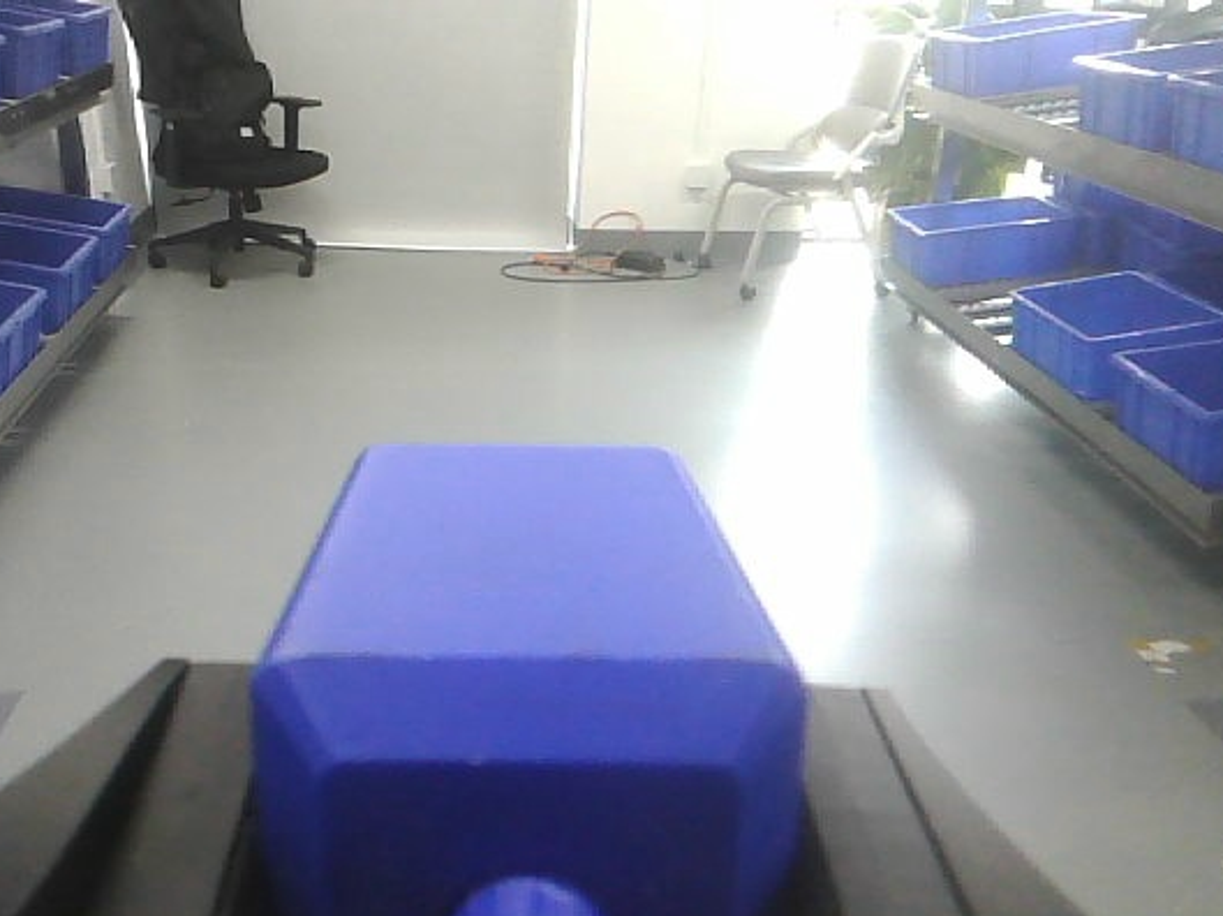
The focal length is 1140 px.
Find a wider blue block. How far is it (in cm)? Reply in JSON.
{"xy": [530, 699], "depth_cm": 8.7}
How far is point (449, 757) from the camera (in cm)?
8.3
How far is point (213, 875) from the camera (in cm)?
8.3
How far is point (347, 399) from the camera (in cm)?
300.1
